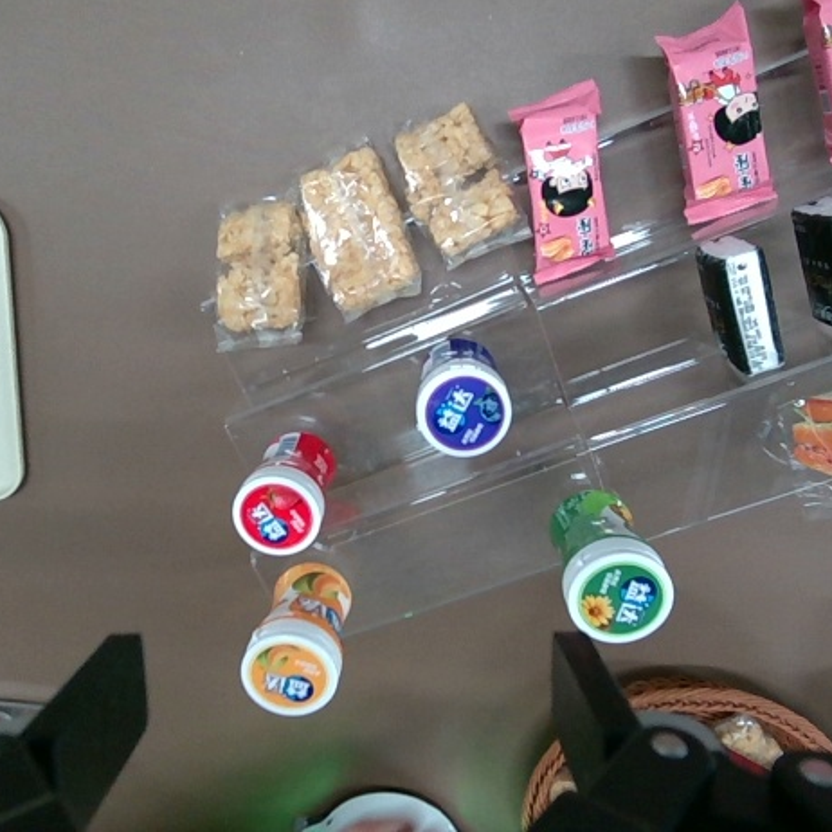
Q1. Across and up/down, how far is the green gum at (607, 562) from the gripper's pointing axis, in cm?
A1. It's 11.5 centimeters right and 5.5 centimeters down.

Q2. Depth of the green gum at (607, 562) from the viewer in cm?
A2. About 35.4 centimeters.

